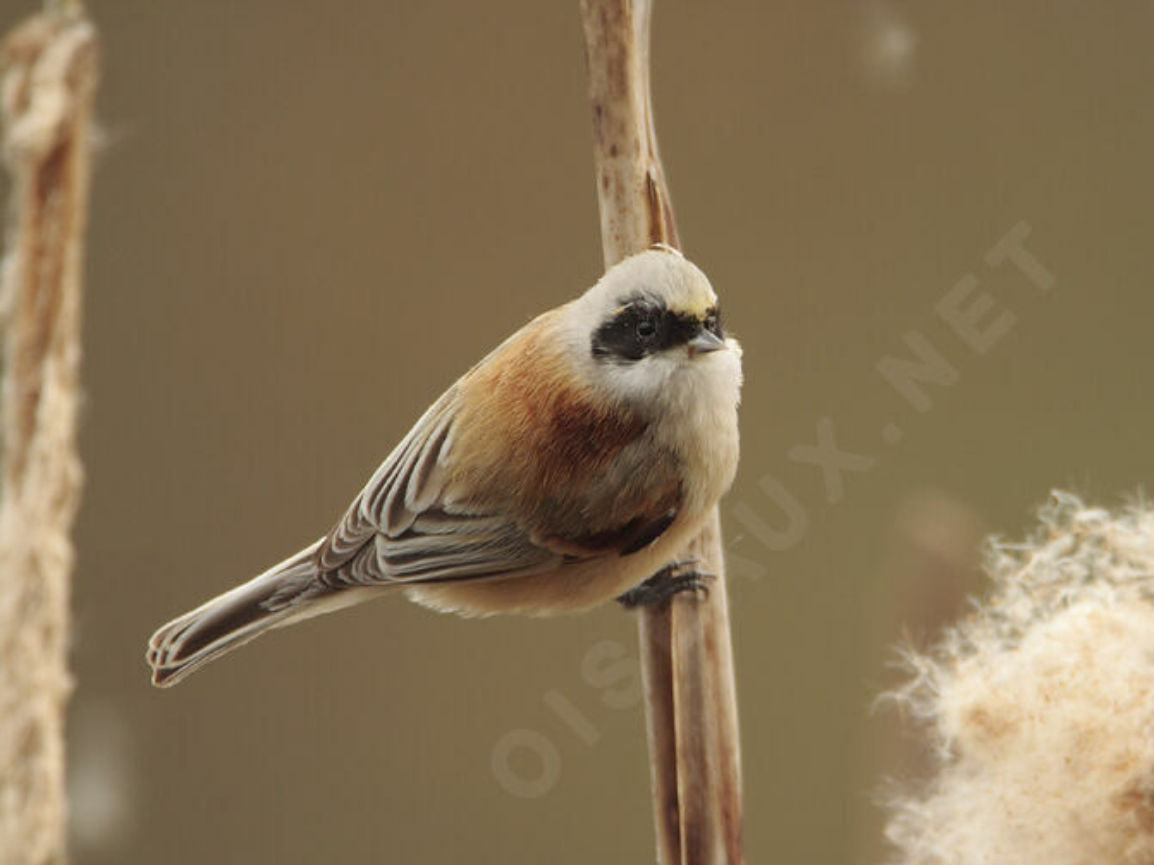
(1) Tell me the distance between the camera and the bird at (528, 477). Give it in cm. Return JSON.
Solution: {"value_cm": 31}
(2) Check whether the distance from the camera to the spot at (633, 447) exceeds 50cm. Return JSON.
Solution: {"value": false}
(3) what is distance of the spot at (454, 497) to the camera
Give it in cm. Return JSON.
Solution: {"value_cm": 31}
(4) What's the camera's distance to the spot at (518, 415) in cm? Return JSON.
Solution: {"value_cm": 31}
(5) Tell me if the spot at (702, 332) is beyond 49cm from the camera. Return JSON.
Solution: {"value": false}
